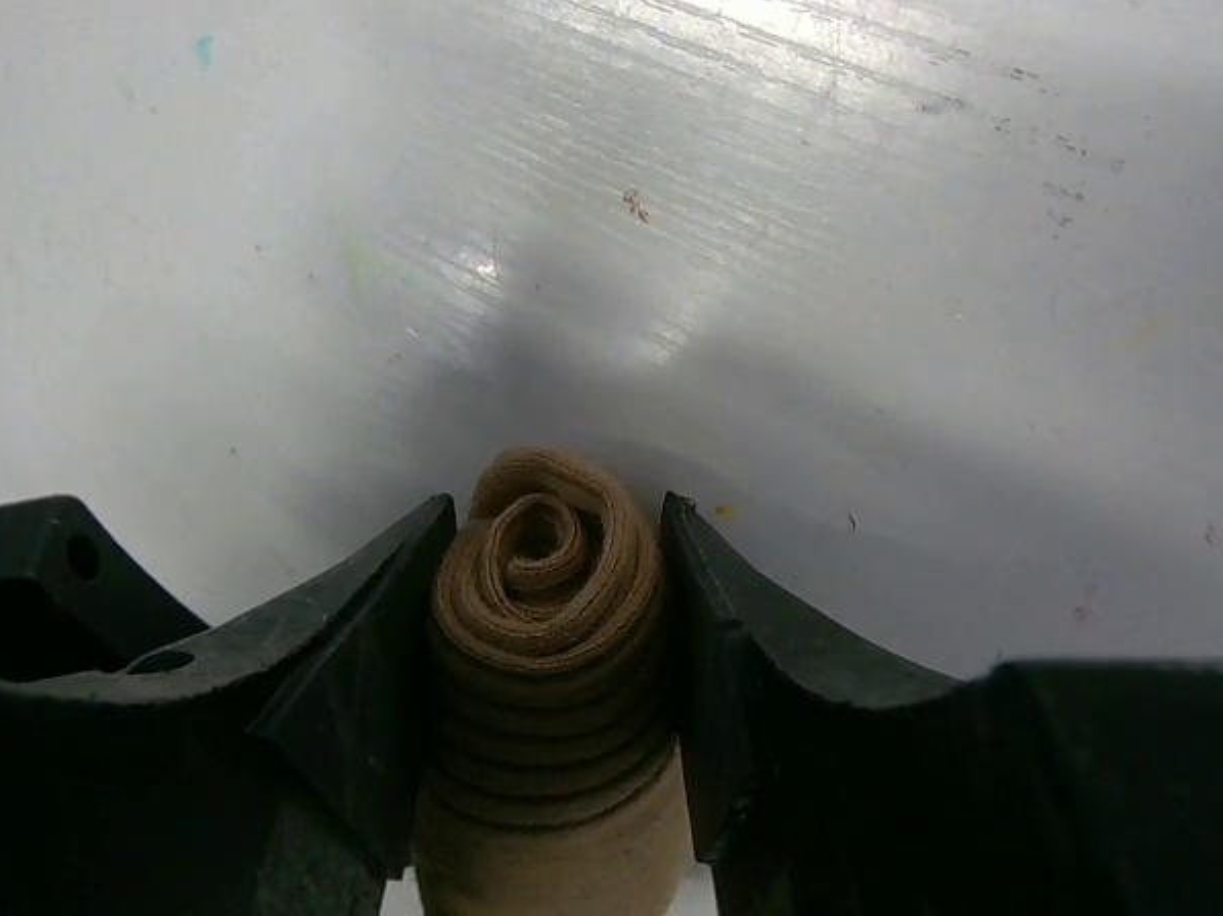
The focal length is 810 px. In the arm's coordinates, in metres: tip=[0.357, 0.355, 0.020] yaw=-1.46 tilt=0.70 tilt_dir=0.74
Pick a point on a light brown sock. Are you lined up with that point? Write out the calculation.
Light brown sock: pixel (553, 808)
Where the gripper would land if it went straight down: (556, 520)
Error right in the picture ≈ 0.020 m
Error up in the picture ≈ -0.027 m
Picture right, in the arm's axes = (cos(yaw), sin(yaw)) = (cos(-1.46), sin(-1.46)) = (0.111, -0.994)
Picture up, in the arm's axes = (-sin(yaw), cos(yaw)) = (0.994, 0.111)
Move = error right × picture right + error up × picture up = 0.020 × (0.111, -0.994) + (-0.027) × (0.994, 0.111) = (-0.025, -0.023) m
Goal = tip + move = (0.357, 0.355) + (-0.025, -0.023) = (0.332, 0.332) m
Distance to move = √((-0.025)² + (-0.023)²) = 0.034 m
Lined up (within 0.02 m)? 0.034 ≥ 0.02, so no
